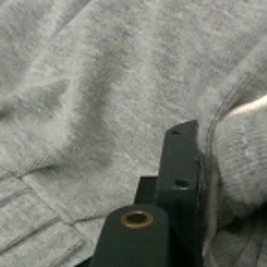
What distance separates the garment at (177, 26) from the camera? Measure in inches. ~4.8 in.
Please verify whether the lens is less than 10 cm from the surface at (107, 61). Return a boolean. False
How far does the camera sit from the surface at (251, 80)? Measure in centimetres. ~8.2 cm.
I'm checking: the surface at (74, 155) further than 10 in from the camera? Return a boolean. False
